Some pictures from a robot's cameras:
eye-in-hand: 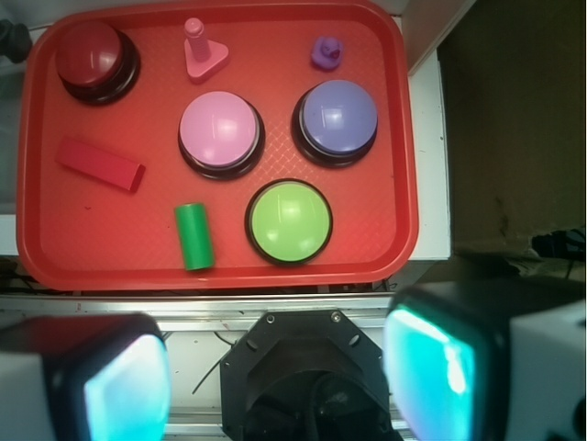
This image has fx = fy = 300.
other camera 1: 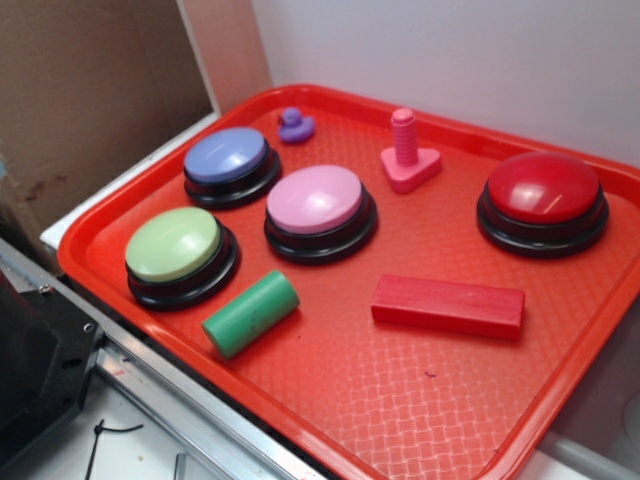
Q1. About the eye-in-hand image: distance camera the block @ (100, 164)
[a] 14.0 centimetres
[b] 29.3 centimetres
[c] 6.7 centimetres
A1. [b]

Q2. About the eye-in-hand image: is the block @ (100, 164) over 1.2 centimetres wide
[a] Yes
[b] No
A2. [a]

